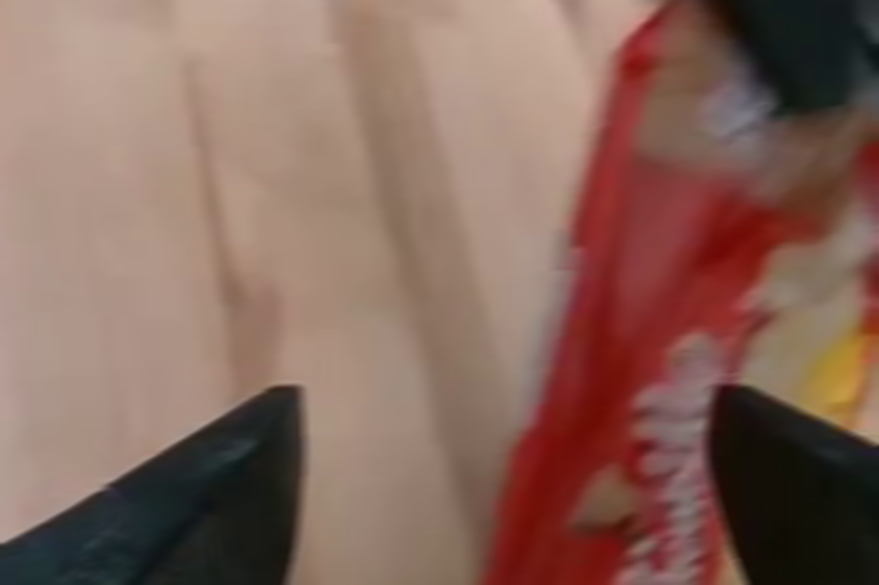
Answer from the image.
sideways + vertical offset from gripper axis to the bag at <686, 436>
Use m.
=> 0.028 right, 0.009 down
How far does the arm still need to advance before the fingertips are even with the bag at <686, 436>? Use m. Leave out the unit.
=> 0.016
